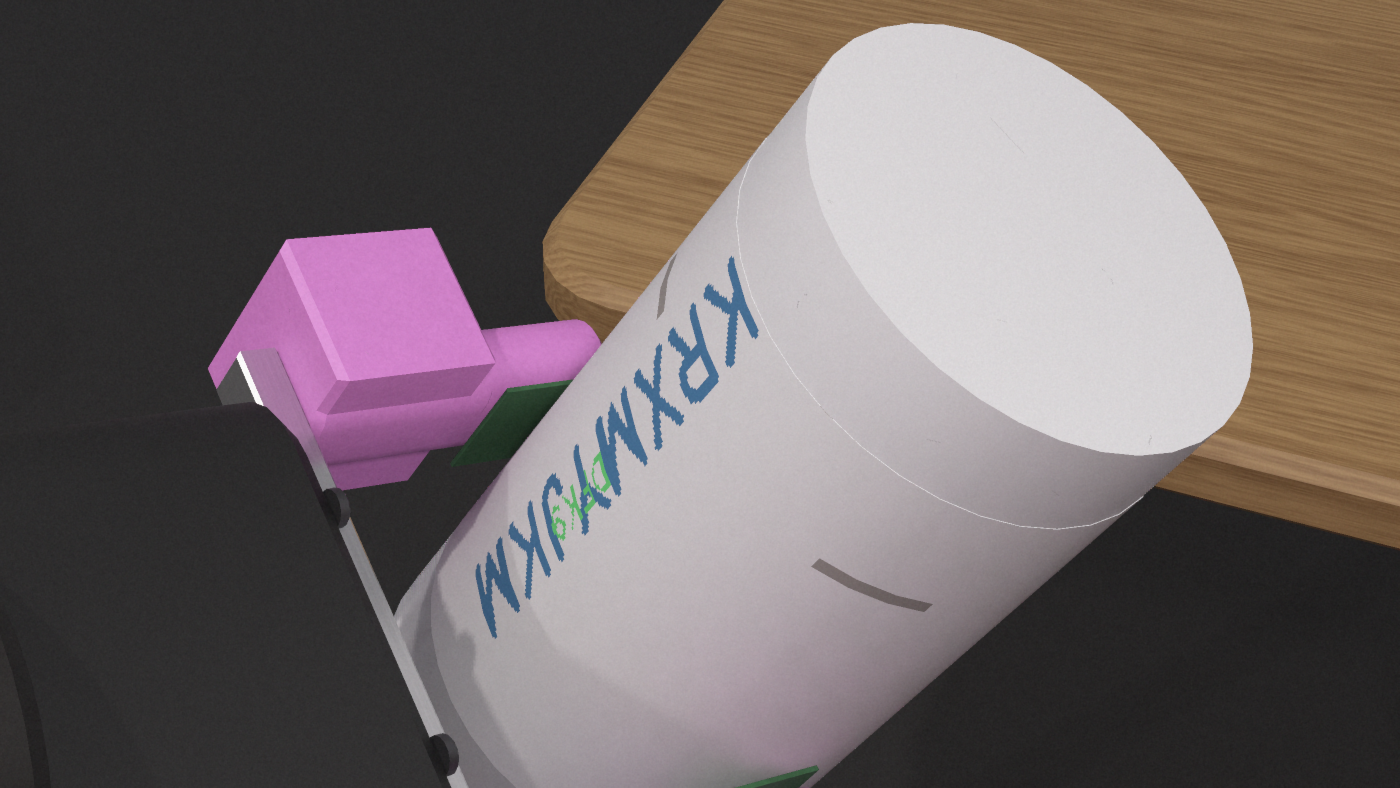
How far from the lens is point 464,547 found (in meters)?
0.33

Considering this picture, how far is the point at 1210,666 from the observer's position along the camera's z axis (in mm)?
1410

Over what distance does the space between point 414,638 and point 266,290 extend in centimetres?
5.2

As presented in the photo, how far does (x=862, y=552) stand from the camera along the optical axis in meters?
0.28

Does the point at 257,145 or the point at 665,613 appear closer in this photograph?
the point at 665,613

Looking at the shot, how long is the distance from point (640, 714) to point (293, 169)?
1.53m

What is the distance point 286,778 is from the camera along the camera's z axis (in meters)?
0.27

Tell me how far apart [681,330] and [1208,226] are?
0.07 meters

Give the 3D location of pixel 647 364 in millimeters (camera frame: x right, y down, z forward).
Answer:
(-6, -3, 288)

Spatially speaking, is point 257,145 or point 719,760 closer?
point 719,760

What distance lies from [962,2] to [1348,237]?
0.716ft

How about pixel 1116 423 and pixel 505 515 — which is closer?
pixel 1116 423

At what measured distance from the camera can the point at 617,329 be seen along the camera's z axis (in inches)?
11.98

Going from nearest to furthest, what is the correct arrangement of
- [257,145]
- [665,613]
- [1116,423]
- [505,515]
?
[1116,423]
[665,613]
[505,515]
[257,145]

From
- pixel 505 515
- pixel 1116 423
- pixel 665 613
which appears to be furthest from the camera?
pixel 505 515

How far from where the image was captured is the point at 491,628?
31.6 centimetres

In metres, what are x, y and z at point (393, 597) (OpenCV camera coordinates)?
(-0.179, 0.119, 1.447)

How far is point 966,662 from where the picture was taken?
1410 millimetres

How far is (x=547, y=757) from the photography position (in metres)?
0.32

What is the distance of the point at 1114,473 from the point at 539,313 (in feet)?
4.61

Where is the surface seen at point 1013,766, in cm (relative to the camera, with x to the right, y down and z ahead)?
(17.0, 20.2, 134.9)

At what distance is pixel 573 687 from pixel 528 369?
0.05 meters

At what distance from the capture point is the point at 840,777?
52.81 inches
